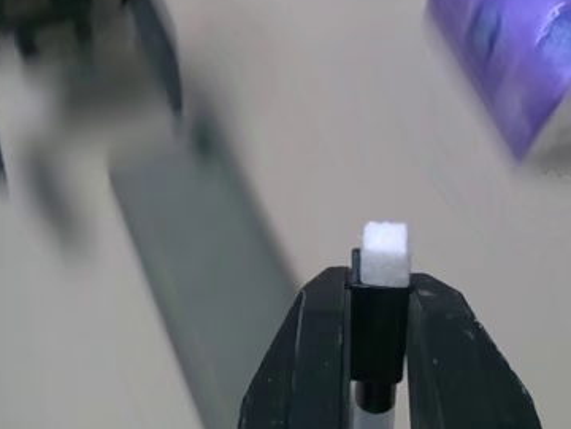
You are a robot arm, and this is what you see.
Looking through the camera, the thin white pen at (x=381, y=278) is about 12.3 centimeters away.
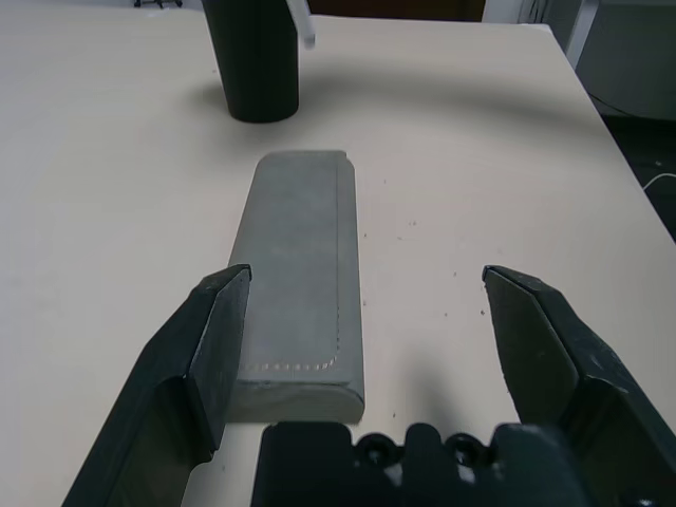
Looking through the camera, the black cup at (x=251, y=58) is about 29.9 centimeters away.
